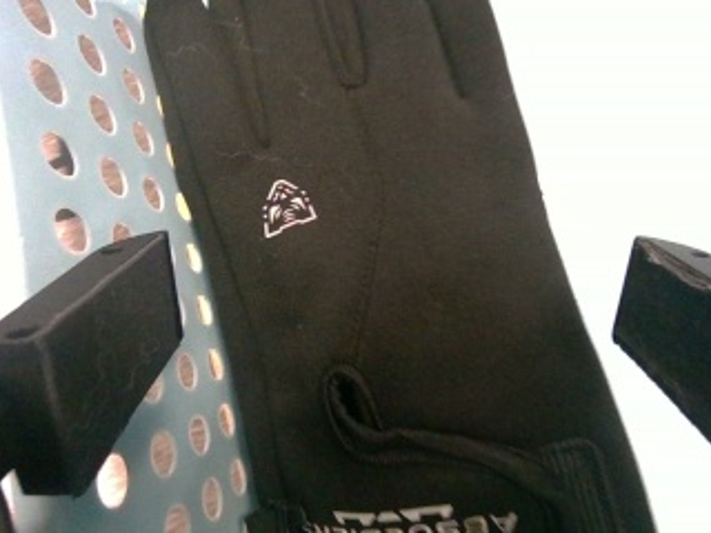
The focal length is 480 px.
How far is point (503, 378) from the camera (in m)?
0.11
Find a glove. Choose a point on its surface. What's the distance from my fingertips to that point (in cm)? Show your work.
Where the fingertips would meet: at (388, 245), depth ≈ 10.8 cm
Glove: at (427, 405), depth ≈ 10.7 cm
Ahead = object depth − fingertip depth = 10.7 − 10.8 = -0.1 cm
Right of the fingertips ≈ 0.9 cm
Down from the fingertips ≈ 3.5 cm
Distance = √(ahead² + right² + down²) = √((-0.1)² + 0.9² + 3.5²) = 3.6 cm
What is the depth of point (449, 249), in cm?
11.2
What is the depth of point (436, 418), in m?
0.11
